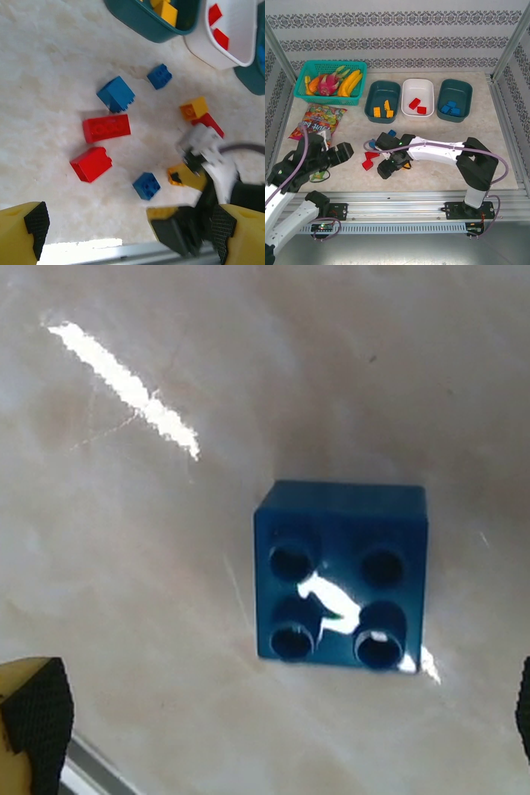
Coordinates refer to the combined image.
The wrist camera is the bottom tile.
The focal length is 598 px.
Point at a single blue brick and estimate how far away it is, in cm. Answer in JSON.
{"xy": [341, 576], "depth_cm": 10.7}
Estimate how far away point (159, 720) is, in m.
0.15
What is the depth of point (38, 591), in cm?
14.5
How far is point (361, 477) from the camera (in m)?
0.12
